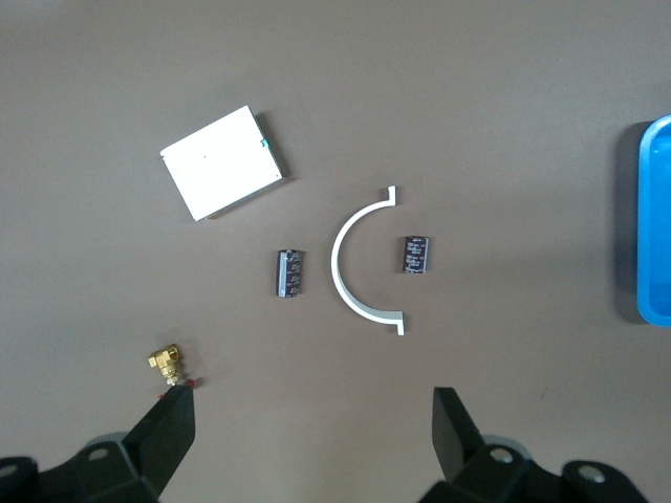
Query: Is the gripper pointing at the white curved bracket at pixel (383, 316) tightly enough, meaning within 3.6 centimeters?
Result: No.
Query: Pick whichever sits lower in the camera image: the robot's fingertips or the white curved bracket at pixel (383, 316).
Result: The robot's fingertips.
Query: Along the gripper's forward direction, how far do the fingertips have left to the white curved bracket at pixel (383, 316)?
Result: 38.9 centimeters.
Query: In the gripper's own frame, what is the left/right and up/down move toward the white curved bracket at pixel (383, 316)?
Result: 7.0 centimeters right, then 5.6 centimeters down.
